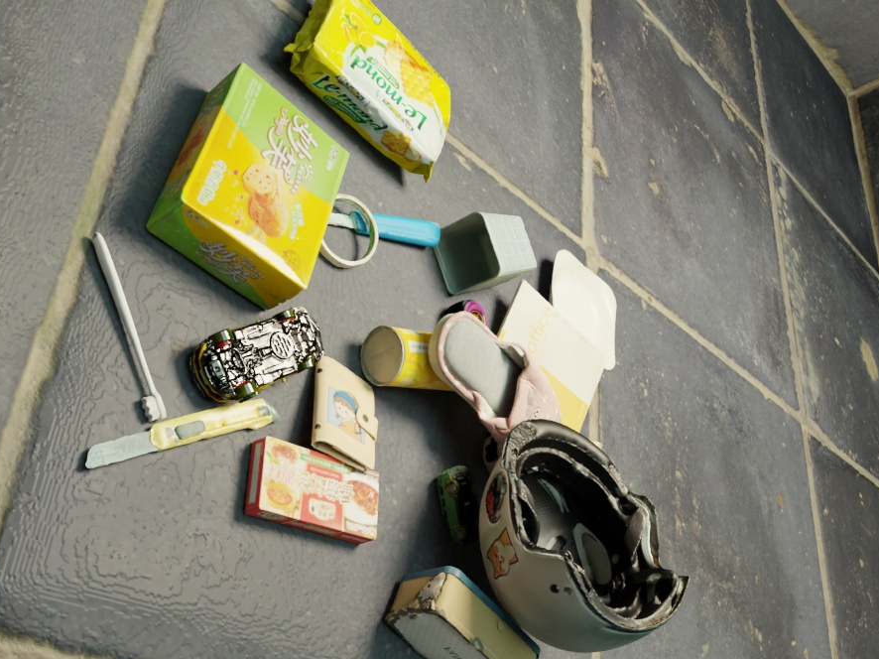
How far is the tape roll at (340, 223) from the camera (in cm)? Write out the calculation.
Opposite edges: (359, 199), (338, 268)
Real span ≈ 8.4 cm
Span in pixels = √((359 - 338)² + (268 - 199)²) = 72 px
Focal length ≈ 910 px
Depth = focal length · real span / span in pixels = 910 · 8.4 / 72 = 106.2 cm
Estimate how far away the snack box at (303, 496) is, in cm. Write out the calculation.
Opposite edges: (247, 472), (378, 506)
Real span ≈ 13.8 cm
Span in pixels = √((378 - 247)² + (506 - 472)²) = 135 px
Depth = focal length · real span / span in pixels = 910 · 13.8 / 135 = 93.0 cm
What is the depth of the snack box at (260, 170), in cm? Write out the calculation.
Opposite edges: (306, 117), (203, 270)
Real span ≈ 19.3 cm
Span in pixels = √((306 - 203)² + (270 - 117)²) = 184 px
Depth = focal length · real span / span in pixels = 910 · 19.3 / 184 = 95.5 cm
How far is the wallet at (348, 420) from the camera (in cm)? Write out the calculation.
Opposite edges: (322, 356), (373, 469)
Real span ≈ 13.2 cm
Span in pixels = √((373 - 322)² + (469 - 356)²) = 124 px
Depth = focal length · real span / span in pixels = 910 · 13.2 / 124 = 96.9 cm
